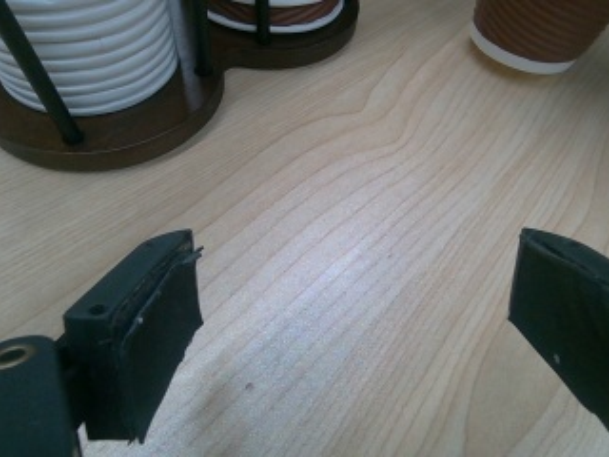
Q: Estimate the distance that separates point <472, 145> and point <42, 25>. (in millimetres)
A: approximately 180 millimetres
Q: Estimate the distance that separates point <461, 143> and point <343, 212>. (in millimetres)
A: approximately 74 millimetres
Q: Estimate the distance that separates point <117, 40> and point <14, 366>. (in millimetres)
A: approximately 131 millimetres
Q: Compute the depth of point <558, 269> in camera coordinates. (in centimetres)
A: approximately 7.8 centimetres
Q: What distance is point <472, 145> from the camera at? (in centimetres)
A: approximately 19.7 centimetres
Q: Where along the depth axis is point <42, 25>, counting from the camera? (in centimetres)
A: approximately 13.7 centimetres
